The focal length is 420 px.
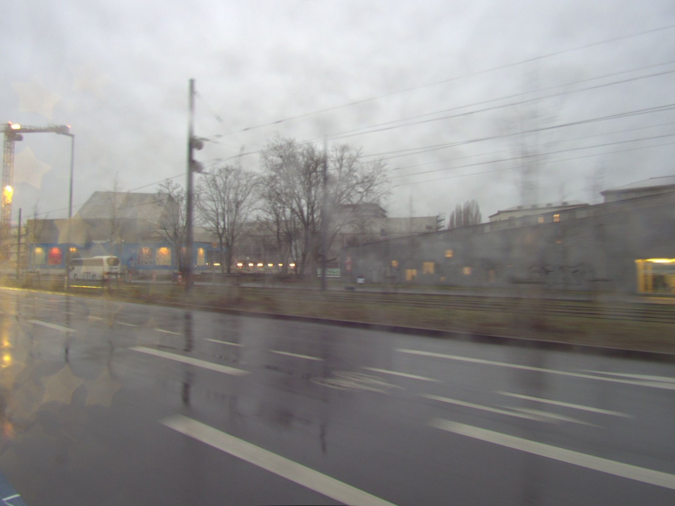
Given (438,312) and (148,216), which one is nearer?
(438,312)

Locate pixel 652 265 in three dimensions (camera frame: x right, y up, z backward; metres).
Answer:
(23.34, -0.89, -32.91)

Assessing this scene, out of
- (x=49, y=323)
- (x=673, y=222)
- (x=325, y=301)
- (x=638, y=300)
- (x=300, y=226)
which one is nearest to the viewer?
(x=49, y=323)

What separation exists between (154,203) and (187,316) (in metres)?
52.0

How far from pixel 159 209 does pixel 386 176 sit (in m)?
33.5

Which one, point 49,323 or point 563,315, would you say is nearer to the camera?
point 49,323

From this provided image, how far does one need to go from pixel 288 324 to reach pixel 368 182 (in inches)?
2122

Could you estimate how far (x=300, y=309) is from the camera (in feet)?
50.0

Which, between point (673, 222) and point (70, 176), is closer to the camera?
point (70, 176)

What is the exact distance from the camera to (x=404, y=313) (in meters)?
13.9

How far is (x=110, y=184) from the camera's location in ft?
69.4

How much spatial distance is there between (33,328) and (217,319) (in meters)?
4.82

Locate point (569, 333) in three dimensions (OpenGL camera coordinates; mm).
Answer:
(4930, -1663, -9336)

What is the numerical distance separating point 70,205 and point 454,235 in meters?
33.5

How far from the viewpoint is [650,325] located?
10996 millimetres

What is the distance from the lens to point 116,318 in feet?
67.9

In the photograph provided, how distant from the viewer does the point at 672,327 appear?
10.7 metres

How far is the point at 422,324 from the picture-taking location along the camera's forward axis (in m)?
10.9

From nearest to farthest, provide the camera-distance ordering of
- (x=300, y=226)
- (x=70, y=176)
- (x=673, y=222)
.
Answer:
1. (x=70, y=176)
2. (x=673, y=222)
3. (x=300, y=226)

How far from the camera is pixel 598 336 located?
29.5 feet

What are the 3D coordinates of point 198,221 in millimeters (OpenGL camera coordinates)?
(-19137, 4251, -56724)

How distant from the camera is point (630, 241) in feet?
111

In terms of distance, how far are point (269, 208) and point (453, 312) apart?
151ft
